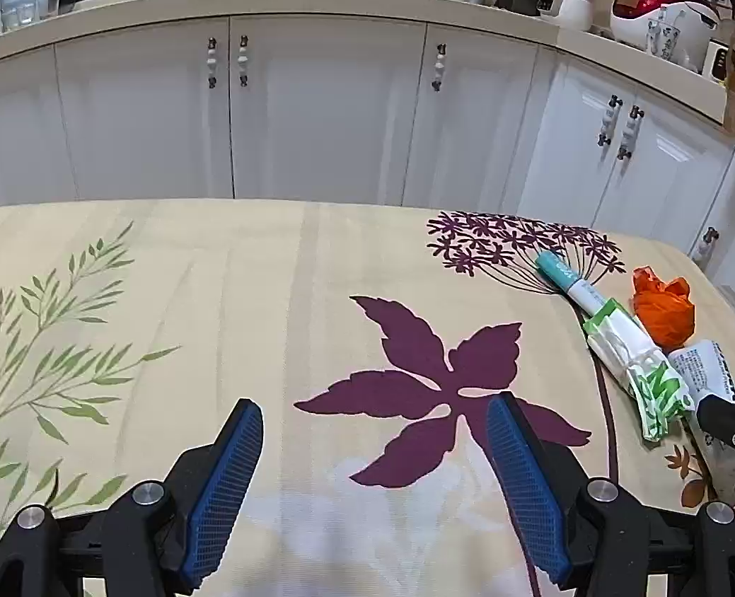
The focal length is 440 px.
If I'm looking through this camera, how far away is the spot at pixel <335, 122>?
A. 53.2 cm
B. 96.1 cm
B.
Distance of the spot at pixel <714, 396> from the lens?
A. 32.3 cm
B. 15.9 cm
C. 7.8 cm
B.
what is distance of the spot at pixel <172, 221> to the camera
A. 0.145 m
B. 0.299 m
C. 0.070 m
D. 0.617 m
B.
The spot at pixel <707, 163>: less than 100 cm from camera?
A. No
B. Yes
B.
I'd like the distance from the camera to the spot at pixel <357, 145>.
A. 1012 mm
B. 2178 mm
A.
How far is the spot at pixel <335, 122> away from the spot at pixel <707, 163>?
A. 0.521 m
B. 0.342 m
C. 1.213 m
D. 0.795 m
D.
